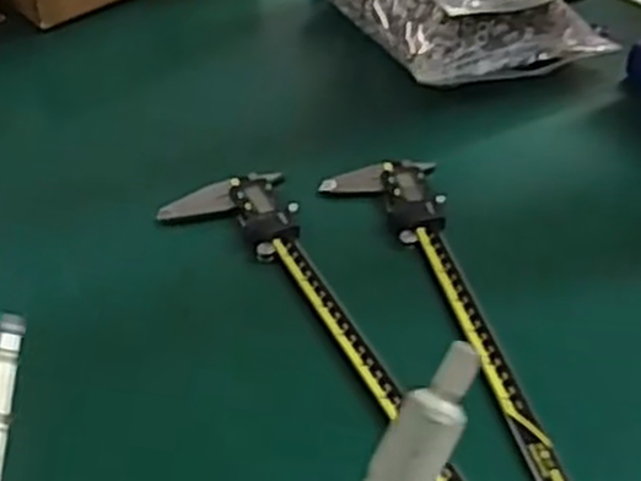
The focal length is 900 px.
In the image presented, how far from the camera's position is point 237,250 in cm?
59.3

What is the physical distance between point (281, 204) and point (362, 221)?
0.184 feet

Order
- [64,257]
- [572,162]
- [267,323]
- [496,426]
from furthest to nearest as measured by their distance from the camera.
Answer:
[572,162], [64,257], [267,323], [496,426]

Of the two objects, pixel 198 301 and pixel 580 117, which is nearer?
pixel 198 301

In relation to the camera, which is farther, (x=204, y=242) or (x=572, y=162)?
(x=572, y=162)

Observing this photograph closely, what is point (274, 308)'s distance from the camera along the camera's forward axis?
1.813 ft

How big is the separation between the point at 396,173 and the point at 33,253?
25.7 cm

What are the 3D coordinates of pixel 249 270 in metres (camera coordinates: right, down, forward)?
(-0.046, 0.019, 0.580)

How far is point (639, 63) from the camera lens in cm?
73.3

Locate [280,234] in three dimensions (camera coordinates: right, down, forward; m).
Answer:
(-0.027, -0.004, 0.595)

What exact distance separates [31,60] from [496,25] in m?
0.432

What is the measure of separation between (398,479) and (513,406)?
255 millimetres

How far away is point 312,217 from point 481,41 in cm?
21.8

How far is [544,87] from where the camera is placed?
29.91 inches

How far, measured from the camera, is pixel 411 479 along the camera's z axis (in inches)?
9.95

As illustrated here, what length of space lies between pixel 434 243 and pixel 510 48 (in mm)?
219

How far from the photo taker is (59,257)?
603 mm

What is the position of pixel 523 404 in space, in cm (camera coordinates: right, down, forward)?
(10.6, 8.6, 49.3)

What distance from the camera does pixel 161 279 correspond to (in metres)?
0.578

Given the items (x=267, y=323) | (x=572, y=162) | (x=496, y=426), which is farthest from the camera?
(x=572, y=162)

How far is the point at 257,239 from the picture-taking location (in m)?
0.596

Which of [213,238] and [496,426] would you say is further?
[213,238]

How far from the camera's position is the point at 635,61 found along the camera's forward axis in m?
0.738
